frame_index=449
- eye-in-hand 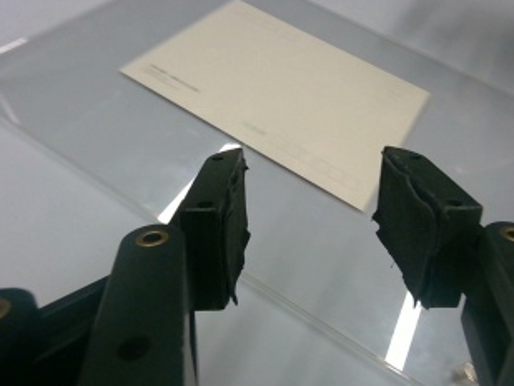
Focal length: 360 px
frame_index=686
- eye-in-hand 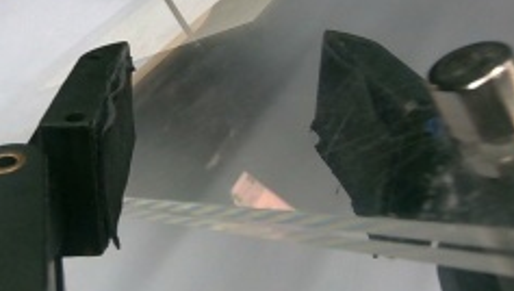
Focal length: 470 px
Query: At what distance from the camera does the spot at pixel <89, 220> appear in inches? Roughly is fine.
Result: Approx. 3 in
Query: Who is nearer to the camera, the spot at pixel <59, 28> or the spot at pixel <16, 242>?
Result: The spot at pixel <16, 242>
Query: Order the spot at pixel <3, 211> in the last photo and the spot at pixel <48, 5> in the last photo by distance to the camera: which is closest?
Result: The spot at pixel <3, 211> in the last photo
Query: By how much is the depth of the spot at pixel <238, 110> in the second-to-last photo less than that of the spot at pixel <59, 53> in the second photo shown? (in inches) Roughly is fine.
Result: 4 in
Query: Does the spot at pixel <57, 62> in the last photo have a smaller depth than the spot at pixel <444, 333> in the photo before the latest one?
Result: Nope
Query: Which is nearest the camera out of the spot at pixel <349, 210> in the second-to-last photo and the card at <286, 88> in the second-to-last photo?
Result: The spot at pixel <349, 210> in the second-to-last photo
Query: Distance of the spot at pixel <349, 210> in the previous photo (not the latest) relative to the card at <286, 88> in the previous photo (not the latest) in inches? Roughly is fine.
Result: Approx. 4 in
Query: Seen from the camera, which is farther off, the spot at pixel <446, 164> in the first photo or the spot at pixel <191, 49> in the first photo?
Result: The spot at pixel <191, 49> in the first photo
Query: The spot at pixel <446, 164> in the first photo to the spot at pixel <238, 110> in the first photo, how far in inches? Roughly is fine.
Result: Approx. 6 in
